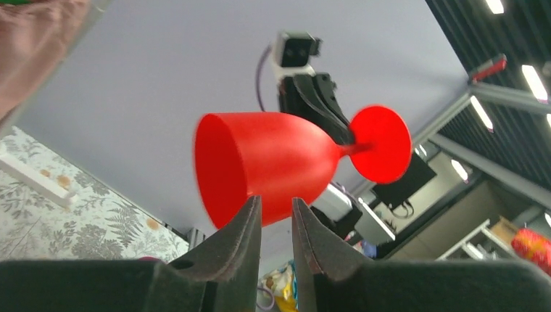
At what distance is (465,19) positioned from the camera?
2632mm

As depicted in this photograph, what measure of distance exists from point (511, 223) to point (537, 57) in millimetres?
2315

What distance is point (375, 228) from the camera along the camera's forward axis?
4.177ft

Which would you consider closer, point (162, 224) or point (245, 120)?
point (245, 120)

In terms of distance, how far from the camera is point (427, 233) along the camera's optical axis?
440.3 cm

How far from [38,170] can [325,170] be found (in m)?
0.730

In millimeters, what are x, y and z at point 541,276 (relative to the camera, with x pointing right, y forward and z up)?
(29, 32, -13)

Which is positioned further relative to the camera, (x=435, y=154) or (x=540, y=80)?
(x=435, y=154)

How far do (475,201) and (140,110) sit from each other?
4.695 metres

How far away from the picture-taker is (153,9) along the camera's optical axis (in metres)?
0.757

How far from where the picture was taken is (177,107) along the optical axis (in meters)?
0.847

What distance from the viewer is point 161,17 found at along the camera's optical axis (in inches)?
30.13

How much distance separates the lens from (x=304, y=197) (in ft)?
0.700

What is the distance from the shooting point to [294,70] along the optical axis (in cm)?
41.2

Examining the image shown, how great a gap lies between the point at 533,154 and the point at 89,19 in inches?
173.16

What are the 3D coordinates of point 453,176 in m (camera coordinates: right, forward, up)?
(2.700, 4.626, -0.314)

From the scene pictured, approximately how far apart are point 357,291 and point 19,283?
39 mm

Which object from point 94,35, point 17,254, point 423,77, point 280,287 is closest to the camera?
point 17,254

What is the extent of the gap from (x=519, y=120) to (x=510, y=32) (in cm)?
142.3

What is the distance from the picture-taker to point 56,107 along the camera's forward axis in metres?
0.803

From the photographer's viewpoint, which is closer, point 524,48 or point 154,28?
point 154,28

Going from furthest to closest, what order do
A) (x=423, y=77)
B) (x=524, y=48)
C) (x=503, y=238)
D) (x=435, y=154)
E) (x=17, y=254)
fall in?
1. (x=435, y=154)
2. (x=503, y=238)
3. (x=524, y=48)
4. (x=423, y=77)
5. (x=17, y=254)

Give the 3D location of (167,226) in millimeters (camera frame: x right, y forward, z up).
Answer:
(-321, 930, -209)
